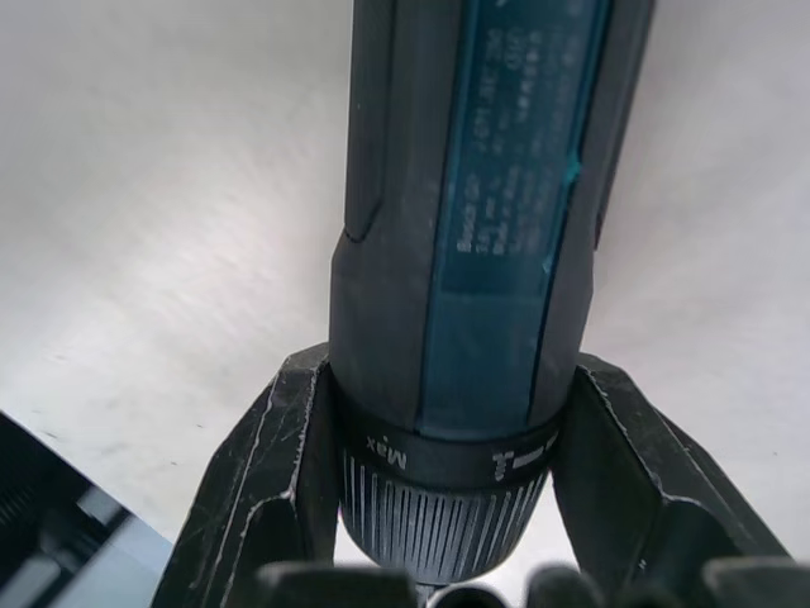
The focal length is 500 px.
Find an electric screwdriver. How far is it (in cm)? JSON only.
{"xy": [476, 193], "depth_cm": 5.5}
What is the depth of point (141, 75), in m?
0.085
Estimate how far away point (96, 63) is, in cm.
8.4
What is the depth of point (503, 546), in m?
0.082
